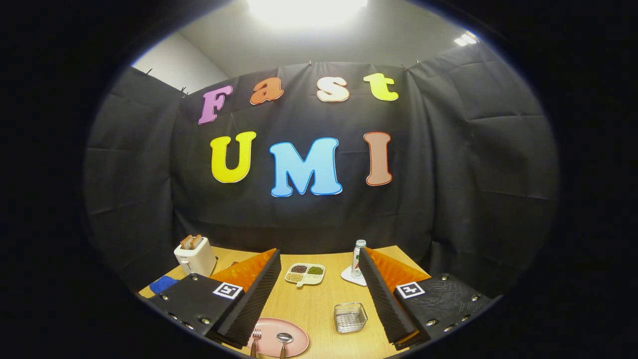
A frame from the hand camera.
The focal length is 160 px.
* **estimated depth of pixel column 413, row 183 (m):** 0.760
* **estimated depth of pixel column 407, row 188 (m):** 0.773
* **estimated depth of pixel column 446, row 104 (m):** 0.579
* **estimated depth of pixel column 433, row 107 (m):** 0.671
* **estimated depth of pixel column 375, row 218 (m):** 0.774
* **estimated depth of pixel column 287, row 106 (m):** 0.747
